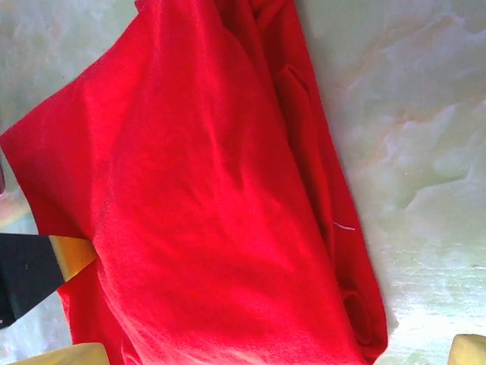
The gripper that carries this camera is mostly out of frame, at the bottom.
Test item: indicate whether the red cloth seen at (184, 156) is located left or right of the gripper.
Should be left.
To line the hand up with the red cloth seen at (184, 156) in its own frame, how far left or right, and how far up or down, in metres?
It's 0.047 metres to the left and 0.023 metres up in the gripper's frame.
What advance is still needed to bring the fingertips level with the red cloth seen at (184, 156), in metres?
Approx. 0.111 metres.
